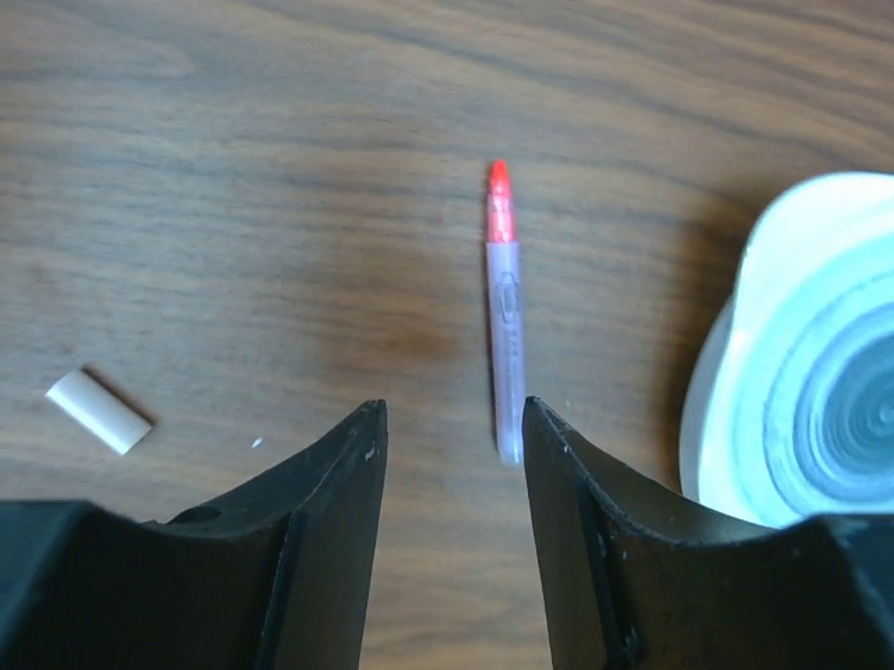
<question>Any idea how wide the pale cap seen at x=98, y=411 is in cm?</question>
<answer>1.3 cm</answer>
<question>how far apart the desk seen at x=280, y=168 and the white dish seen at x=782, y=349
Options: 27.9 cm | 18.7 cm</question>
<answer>18.7 cm</answer>
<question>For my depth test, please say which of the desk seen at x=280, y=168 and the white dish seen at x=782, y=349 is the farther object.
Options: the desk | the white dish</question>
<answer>the white dish</answer>
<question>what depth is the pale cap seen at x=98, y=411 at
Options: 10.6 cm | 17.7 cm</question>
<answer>17.7 cm</answer>
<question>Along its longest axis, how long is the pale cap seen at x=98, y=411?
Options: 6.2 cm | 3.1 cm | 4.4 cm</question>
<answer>3.1 cm</answer>
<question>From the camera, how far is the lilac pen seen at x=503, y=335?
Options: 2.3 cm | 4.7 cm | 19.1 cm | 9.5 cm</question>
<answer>19.1 cm</answer>
